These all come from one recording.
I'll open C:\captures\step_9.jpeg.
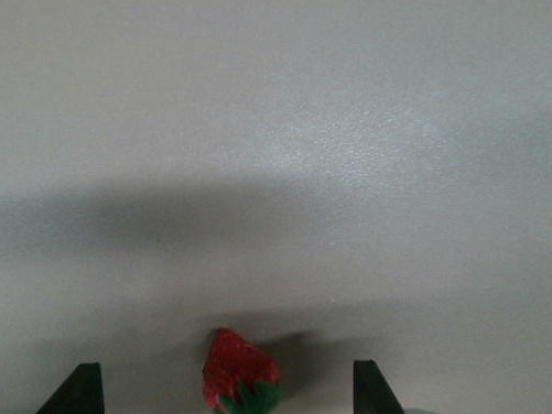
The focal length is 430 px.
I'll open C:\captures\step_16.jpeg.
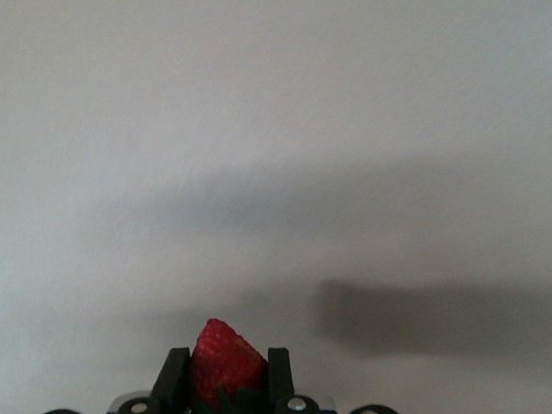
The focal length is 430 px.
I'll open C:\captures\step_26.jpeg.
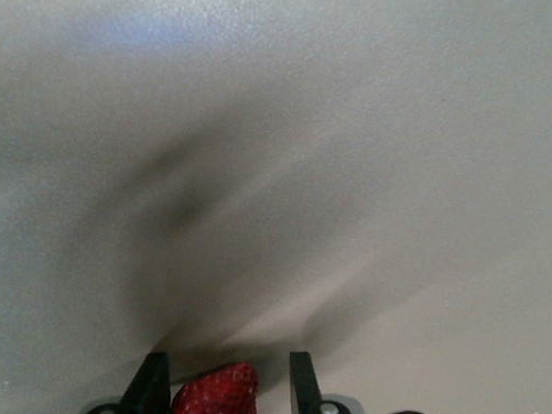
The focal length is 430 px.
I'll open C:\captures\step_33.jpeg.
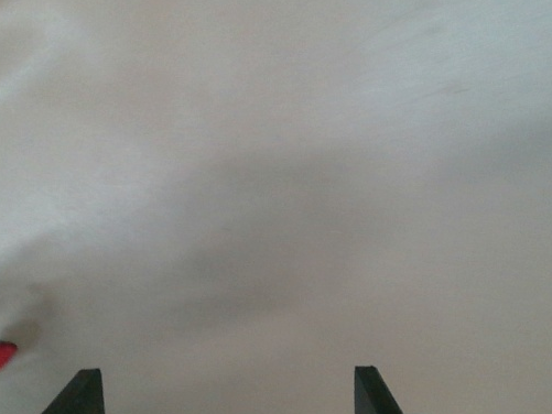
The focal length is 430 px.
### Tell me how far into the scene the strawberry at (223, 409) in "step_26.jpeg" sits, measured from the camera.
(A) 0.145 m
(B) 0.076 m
A

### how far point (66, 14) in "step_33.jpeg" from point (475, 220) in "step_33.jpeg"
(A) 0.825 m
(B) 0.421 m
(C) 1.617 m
B

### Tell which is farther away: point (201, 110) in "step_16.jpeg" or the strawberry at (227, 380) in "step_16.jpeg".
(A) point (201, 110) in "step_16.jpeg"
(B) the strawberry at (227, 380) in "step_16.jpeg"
A

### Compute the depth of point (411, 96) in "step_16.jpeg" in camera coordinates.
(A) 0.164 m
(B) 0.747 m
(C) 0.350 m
A

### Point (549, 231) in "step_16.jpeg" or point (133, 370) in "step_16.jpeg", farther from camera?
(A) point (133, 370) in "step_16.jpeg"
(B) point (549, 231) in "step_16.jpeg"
A

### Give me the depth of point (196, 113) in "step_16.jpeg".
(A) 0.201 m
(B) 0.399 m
A

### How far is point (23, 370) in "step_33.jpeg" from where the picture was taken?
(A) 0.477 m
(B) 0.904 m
A

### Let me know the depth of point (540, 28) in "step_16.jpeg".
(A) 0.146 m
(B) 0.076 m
A

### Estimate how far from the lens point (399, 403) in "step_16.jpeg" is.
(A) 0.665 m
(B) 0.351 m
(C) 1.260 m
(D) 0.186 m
D

